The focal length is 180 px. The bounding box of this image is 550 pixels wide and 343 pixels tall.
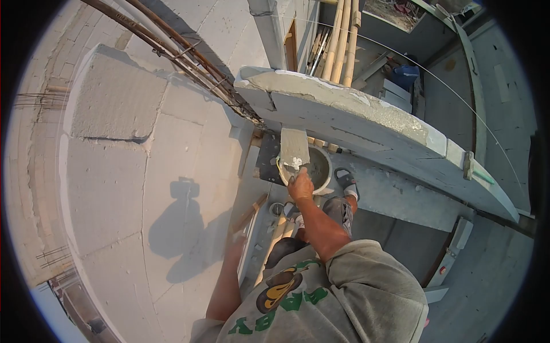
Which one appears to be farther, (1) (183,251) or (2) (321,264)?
(1) (183,251)

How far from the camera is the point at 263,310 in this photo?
24.4 centimetres

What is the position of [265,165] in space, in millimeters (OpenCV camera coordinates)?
(-63, -68, 1183)

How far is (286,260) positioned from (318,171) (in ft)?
2.034

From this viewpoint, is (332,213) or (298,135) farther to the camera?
(332,213)

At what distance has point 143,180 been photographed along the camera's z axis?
1.018 feet

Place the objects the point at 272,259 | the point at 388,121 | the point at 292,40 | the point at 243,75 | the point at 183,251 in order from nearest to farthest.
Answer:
1. the point at 388,121
2. the point at 243,75
3. the point at 183,251
4. the point at 272,259
5. the point at 292,40

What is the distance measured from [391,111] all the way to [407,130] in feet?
0.248

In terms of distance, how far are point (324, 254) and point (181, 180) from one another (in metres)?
0.432

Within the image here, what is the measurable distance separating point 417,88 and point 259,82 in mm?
4360

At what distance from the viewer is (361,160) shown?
109.4 cm

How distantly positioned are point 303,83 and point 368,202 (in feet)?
3.208

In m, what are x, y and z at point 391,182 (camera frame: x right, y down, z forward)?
(0.835, 0.052, 1.063)

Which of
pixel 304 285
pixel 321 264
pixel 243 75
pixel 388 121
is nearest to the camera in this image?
pixel 304 285

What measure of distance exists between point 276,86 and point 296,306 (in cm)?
47.7

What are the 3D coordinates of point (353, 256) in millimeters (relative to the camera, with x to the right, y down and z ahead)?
(142, 146, 272)

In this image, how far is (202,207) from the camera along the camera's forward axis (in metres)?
0.648

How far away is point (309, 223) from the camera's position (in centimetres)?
45.3

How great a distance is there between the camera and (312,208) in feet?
1.592

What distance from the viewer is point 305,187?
560mm

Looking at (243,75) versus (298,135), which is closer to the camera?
(243,75)

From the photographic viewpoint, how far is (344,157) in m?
1.112

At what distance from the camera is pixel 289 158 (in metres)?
0.575
